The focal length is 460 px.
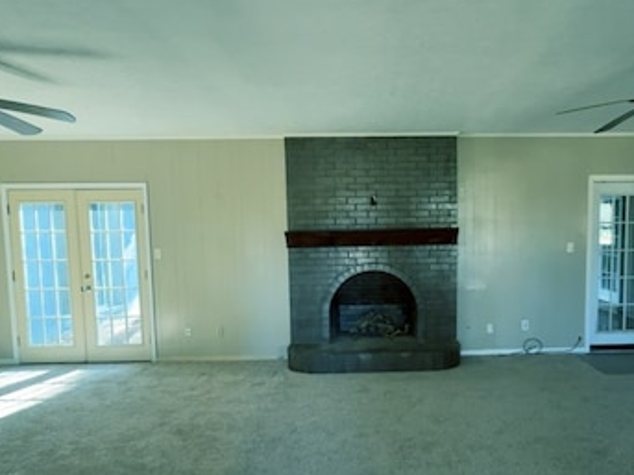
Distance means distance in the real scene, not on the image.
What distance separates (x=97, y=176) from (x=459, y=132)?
4.21 metres

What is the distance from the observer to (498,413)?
3.54 meters

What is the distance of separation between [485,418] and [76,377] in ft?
14.0

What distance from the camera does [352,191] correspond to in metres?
5.36

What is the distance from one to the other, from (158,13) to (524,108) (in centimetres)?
311

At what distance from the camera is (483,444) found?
9.94ft

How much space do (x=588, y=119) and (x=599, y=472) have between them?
3.48 meters

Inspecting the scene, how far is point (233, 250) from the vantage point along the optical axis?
565 centimetres

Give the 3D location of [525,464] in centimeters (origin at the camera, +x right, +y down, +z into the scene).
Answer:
(136, 148, 270)

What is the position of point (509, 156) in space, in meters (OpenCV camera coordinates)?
(2.32, -0.95, 5.25)

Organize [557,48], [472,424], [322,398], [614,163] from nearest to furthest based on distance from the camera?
[557,48] < [472,424] < [322,398] < [614,163]

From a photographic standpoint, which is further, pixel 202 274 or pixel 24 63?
pixel 202 274

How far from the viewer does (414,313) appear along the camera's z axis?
17.6 ft

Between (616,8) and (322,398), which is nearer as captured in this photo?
(616,8)

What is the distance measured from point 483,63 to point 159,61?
2.13m

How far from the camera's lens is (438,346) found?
194 inches

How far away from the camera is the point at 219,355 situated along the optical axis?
5718mm

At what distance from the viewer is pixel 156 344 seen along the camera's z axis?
578cm

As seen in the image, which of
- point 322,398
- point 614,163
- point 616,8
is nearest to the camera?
point 616,8

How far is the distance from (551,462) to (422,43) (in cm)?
276

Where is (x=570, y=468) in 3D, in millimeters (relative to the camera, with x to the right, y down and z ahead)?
(1613, 1467, 2601)

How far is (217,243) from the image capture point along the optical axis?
5.68 m
